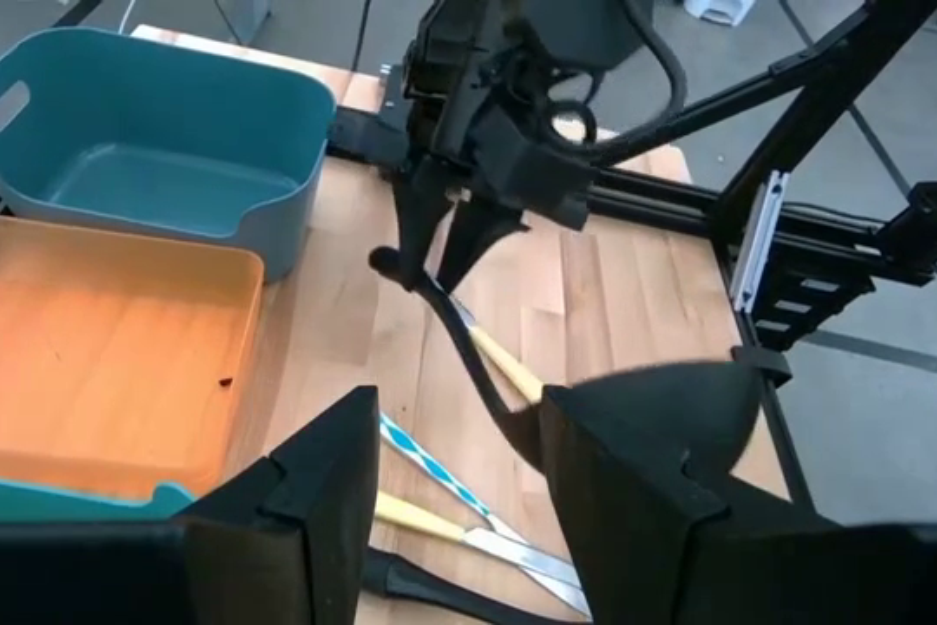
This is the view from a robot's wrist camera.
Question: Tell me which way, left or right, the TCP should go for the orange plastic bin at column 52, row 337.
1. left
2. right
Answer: 1

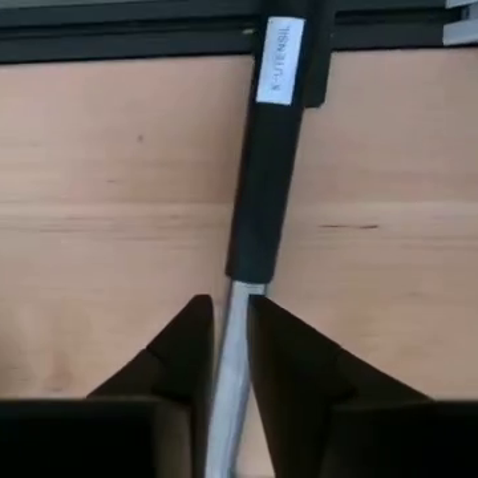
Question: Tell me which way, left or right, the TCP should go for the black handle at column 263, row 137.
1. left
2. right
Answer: 2

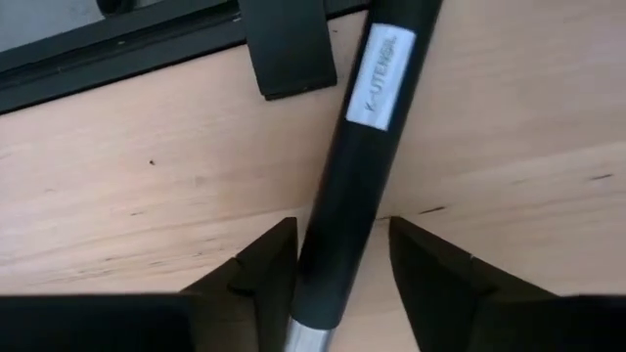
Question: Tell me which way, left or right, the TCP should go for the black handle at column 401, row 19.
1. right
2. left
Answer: 1

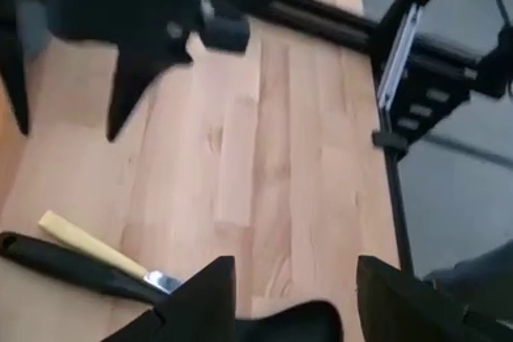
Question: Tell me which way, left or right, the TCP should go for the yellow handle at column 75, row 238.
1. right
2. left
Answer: 2

